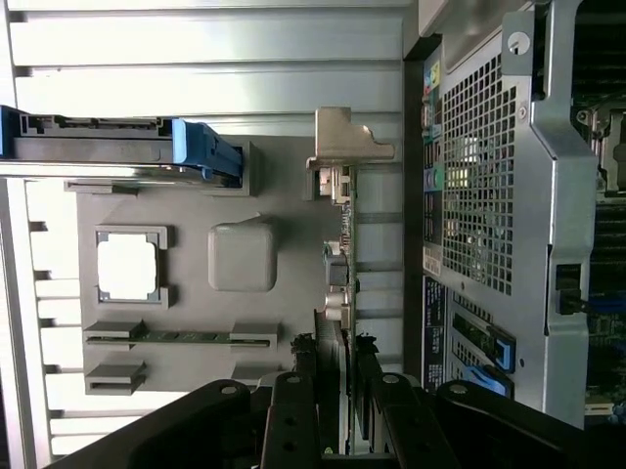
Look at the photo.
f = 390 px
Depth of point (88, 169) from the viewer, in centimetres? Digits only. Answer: 15.4
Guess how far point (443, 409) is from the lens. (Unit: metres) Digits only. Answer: 0.100
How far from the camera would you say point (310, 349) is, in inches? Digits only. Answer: 5.5
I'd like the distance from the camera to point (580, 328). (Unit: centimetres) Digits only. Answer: 14.6
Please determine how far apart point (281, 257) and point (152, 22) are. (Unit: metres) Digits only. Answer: 0.207
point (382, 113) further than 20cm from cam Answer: yep
